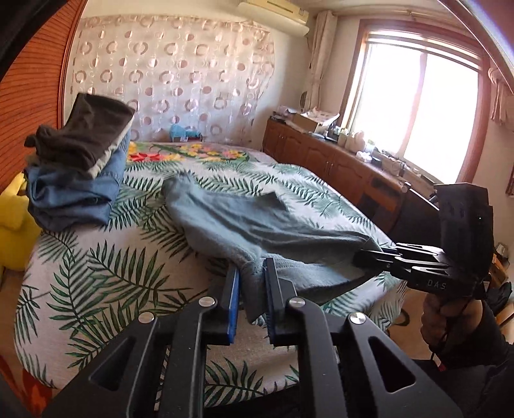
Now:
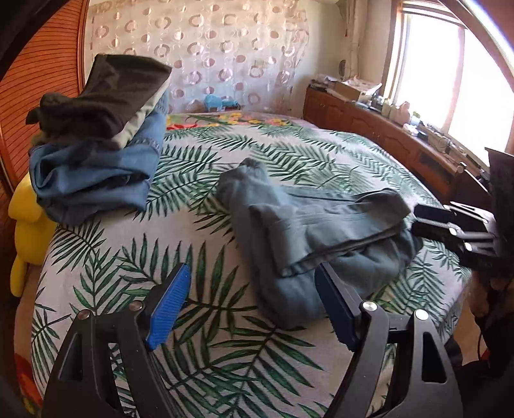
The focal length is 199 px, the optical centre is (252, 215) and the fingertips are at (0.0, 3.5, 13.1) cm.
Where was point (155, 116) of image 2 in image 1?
[118, 153]
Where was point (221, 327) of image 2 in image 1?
[149, 300]
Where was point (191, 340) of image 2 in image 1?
[129, 307]
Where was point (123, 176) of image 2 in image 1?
[93, 198]
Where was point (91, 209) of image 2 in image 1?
[69, 220]
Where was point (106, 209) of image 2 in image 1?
[80, 221]
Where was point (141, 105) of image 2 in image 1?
[108, 145]
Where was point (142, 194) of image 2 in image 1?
[106, 213]
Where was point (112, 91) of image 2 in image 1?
[89, 131]
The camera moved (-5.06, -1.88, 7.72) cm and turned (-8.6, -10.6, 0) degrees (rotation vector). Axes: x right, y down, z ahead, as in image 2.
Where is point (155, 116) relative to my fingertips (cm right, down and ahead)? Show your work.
In image 1: (118, 153)
Lens distortion: too large to triangulate
Depth by eye ≈ 20.6 cm
Right of the camera ≈ -12.2 cm
Down from the camera ≈ -12.5 cm
From the fingertips = (right, down, depth) − fingertips = (-12.2, -12.5, 20.6) − (0.0, 3.5, 13.1) = (-12.2, -16.0, 7.5) cm
Between the fingers? no
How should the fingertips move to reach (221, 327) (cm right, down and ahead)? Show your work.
In image 1: (149, 300)
Lens distortion: large, but it has little effect on this depth
With the camera's turn undone = (149, 300) rotated by (8.6, 10.6, 0) degrees = (196, 262)
Shift in y = 262 − 327 = -65 px
Pixels from centre = 262 − 215 = 47 px
Depth = (focal length × move down − pixels from centre × move ahead) / shift = (199 × (-1.88) − 47 × 7.72) / (-65) = (-374.12 − 362.84) / (-65) = -736.96 / (-65) = 11.3 cm
Right of the camera ≈ -2.0 cm
Down from the camera ≈ 7.2 cm
From the fingertips = (right, down, depth) − fingertips = (-2.0, 7.2, 11.3) − (0.0, 3.5, 13.1) = (-2.0, 3.7, -1.8) cm
Between the fingers? no
